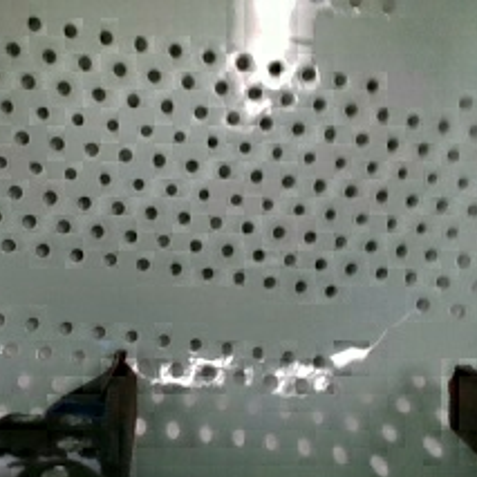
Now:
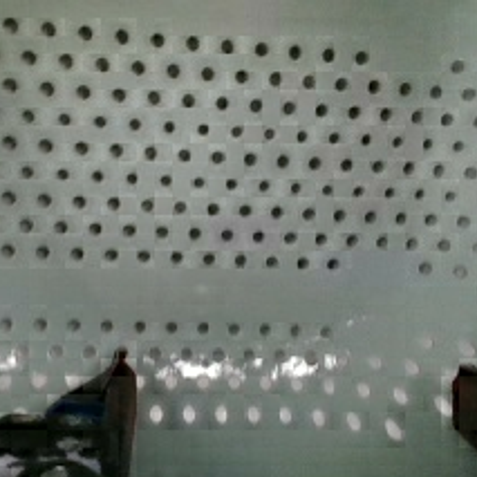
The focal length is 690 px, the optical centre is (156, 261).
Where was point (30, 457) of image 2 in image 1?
on the gripper
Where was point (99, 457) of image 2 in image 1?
on the gripper
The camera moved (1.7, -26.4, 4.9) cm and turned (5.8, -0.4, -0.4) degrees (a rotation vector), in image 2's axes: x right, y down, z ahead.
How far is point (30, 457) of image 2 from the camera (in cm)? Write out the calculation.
Same point in image 1: it moves with the camera, so can't triangulate
Estimated depth ≈ 11.0 cm
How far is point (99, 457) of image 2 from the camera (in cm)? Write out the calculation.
Same point in image 1: it moves with the camera, so can't triangulate
Estimated depth ≈ 11.2 cm
